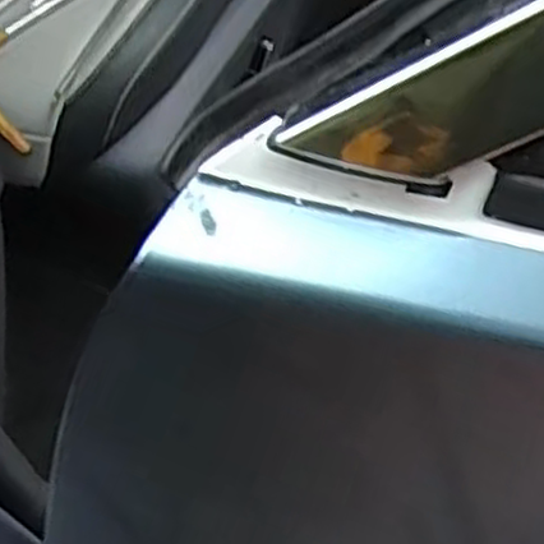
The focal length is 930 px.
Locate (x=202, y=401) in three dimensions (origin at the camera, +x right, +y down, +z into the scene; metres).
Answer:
(-0.017, 0.032, 0.233)

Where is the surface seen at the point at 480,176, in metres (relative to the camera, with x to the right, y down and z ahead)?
(0.046, -0.021, 0.203)

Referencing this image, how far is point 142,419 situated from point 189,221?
0.06 meters

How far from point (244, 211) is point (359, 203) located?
0.03 m

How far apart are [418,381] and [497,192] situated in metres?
0.06

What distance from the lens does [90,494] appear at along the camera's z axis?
25.7cm

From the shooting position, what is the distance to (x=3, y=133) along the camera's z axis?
0.80 m

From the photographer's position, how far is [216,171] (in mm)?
206

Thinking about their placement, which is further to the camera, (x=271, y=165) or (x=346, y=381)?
(x=346, y=381)

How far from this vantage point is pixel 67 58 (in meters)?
0.83

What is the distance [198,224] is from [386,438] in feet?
0.27

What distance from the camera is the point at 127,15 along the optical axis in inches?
34.29

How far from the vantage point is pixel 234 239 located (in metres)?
0.21

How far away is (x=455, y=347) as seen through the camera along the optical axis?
0.23 meters

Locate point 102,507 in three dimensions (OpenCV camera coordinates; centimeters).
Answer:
(-4.6, 6.5, 26.1)

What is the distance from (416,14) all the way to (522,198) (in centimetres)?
4.7

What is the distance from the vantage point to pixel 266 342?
223mm

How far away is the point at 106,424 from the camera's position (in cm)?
23.9

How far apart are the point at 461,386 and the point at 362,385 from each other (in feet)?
0.09
